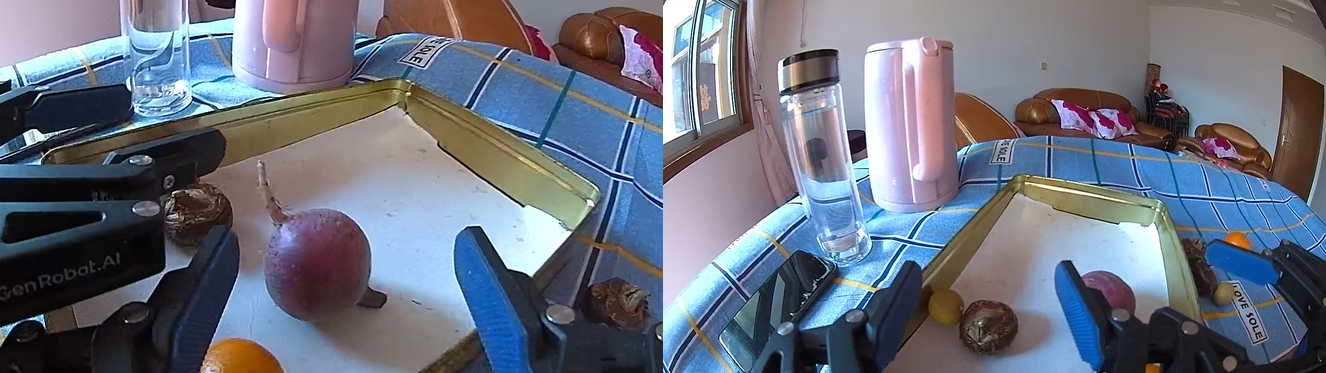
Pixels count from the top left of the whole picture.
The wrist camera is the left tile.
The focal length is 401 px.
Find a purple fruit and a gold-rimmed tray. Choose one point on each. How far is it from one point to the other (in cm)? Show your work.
Purple fruit: pixel (318, 264), depth ≈ 14.8 cm
Gold-rimmed tray: pixel (508, 141), depth ≈ 26.9 cm
Difference across the image ≈ 13.4 cm
Depth difference = 26.9 - 14.8 = 12.1 cm
Straight-line distance = √(difference across the image² + depth difference²) = √(13.4² + 12.1²) = 18.1 cm
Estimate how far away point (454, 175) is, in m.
0.29
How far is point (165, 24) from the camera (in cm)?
30.9
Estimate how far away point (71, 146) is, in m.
0.19
